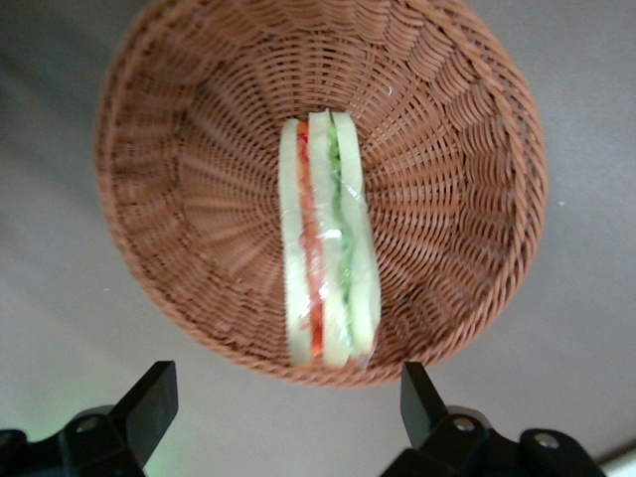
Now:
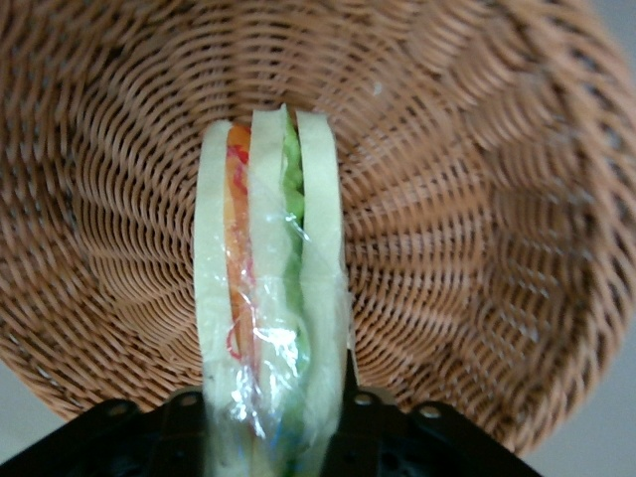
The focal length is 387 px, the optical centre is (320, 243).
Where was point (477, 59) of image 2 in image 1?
[449, 75]
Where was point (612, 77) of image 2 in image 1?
[519, 90]
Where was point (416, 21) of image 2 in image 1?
[413, 51]
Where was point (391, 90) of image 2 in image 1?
[398, 92]
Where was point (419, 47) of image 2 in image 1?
[416, 66]
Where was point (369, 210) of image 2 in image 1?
[383, 170]
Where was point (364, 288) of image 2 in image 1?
[378, 224]
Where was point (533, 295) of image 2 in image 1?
[487, 225]
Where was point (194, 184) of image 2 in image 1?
[266, 152]
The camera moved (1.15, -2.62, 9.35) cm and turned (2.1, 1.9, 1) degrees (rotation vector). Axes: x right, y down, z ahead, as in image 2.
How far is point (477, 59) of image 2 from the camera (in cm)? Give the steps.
Match in image 1: (449, 75)
Lens distortion: small
Corrected for the turn = (449, 75) rotated by (-2.1, -1.9, -1) degrees = (430, 91)
Disparity in x = 430 - 477 = -47 px
Pixels from centre = 430 - 320 = 110 px
Depth = (focal length * move right - pixels from centre * move ahead) / disparity = (387 * 1.15 - 110 * 9.35) / (-47) = (445.05 - 1028.5) / (-47) = -583.45 / (-47) = 12.4 cm
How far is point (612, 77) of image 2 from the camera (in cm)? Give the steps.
Match in image 1: (519, 90)
Lens distortion: small
Corrected for the turn = (519, 90) rotated by (-2.1, -1.9, -1) degrees = (498, 105)
Disparity in x = 498 - 612 = -114 px
Pixels from centre = 498 - 320 = 178 px
Depth = (focal length * move right - pixels from centre * move ahead) / disparity = (387 * 1.15 - 178 * 9.35) / (-114) = (445.05 - 1664.3) / (-114) = -1219.25 / (-114) = 10.7 cm
